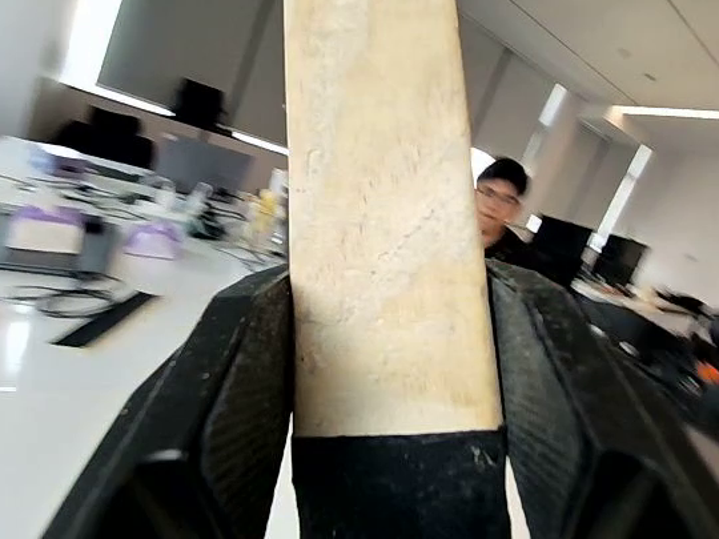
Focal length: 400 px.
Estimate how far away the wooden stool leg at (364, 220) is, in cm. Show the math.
Real span ≈ 3.8 cm
Endpoints: (289, 225), (474, 215)
Span in pixels = √((474 - 289)² + (225 - 215)²) = 185 px
Distance from the camera = focal length · real span / span in pixels = 400 · 3.8 / 185 = 8.2 cm
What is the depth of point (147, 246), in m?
0.904
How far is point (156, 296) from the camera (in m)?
0.745
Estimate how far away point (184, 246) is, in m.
1.042
